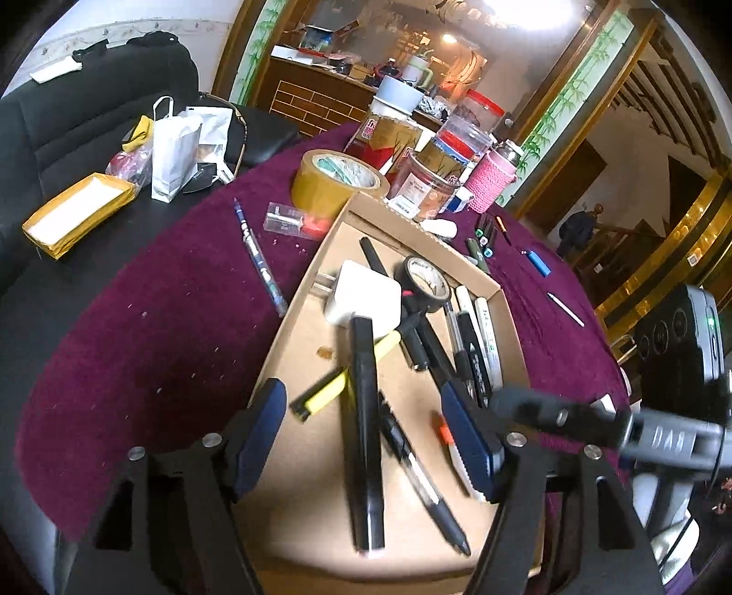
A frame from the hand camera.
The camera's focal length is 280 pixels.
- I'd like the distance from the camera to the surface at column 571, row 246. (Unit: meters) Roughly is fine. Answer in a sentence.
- I'd say 2.72 meters.
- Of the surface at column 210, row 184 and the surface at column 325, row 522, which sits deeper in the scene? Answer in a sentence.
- That would be the surface at column 210, row 184.
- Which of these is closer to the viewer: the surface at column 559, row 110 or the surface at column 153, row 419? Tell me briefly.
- Looks like the surface at column 153, row 419.
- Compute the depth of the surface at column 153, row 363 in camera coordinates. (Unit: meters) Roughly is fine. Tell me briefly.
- Roughly 0.13 meters from the viewpoint.
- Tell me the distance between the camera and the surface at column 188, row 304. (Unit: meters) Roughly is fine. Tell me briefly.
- Estimated at 0.17 meters.
